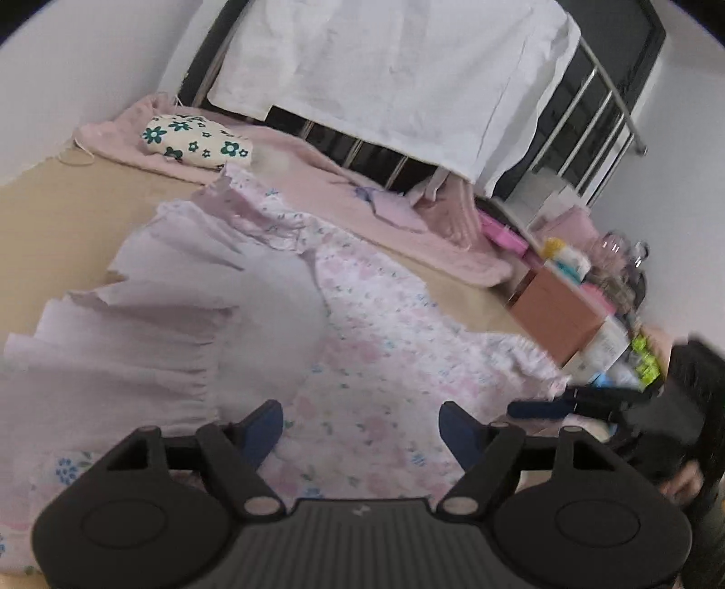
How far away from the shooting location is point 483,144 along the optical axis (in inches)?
27.50

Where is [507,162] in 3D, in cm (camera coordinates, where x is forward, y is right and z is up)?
(75.6, 38.3, 44.1)

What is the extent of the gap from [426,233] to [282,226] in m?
0.504

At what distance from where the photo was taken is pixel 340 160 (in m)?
0.753

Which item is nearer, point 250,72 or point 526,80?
point 250,72

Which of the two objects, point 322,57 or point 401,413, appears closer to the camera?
point 401,413

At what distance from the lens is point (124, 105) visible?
400mm

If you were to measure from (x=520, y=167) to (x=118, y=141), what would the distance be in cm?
100.9

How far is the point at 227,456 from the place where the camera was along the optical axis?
0.077 meters

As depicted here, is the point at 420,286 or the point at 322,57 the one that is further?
the point at 322,57

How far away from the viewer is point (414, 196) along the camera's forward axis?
0.800 meters

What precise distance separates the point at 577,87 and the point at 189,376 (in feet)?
4.134

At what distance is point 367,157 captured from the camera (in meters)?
0.765

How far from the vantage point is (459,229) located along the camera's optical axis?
77.1cm

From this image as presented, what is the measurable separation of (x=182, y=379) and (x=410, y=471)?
138 mm

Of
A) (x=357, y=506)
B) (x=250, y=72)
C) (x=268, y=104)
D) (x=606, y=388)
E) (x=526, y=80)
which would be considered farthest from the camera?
(x=526, y=80)

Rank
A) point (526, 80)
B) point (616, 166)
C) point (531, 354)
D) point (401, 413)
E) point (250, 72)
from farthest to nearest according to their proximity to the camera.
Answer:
point (616, 166)
point (526, 80)
point (250, 72)
point (531, 354)
point (401, 413)

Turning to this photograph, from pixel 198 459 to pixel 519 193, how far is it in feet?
3.410

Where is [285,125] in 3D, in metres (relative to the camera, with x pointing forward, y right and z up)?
(0.640, -0.170, 0.455)

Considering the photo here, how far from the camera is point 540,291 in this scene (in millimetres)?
625

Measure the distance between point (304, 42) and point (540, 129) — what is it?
29.09 inches

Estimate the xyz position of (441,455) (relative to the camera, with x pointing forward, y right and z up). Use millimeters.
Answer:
(210, 53, -83)

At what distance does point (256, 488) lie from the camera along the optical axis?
0.214 feet
